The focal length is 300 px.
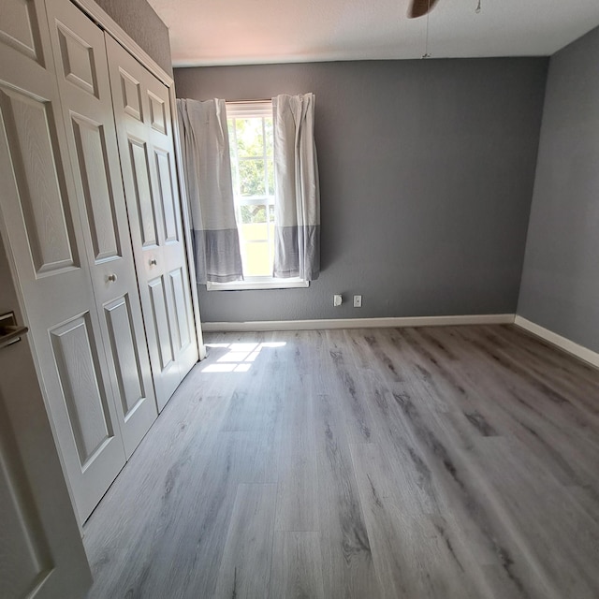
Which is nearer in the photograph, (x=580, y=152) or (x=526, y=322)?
(x=580, y=152)

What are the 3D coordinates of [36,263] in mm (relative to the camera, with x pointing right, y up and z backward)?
(-912, 125, -1030)

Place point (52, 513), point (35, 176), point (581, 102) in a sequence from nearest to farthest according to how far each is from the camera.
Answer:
point (52, 513) < point (35, 176) < point (581, 102)

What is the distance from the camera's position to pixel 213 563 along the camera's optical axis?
3.55 ft

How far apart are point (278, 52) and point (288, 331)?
247 centimetres

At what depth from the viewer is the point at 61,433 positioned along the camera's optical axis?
43.6 inches

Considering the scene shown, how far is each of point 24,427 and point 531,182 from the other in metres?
3.89

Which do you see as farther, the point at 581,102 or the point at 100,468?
the point at 581,102

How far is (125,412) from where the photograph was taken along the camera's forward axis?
5.07 ft

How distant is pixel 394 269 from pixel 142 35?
2623 mm

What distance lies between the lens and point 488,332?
9.78ft

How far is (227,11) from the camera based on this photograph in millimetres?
1921

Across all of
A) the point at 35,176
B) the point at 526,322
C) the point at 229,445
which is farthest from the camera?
the point at 526,322

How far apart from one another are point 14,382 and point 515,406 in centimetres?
243

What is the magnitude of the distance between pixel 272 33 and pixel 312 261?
1.76 metres

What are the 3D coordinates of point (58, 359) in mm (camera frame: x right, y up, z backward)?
(-906, -227, -1115)

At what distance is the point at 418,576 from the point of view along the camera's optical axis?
3.37 feet

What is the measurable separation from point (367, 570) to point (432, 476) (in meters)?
0.54

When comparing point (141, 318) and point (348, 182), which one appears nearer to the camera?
point (141, 318)

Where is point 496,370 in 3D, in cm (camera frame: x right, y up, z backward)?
(154, -55, -231)

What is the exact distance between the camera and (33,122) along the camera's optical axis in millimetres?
1021

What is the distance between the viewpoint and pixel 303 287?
10.1ft

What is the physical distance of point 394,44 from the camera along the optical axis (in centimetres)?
236
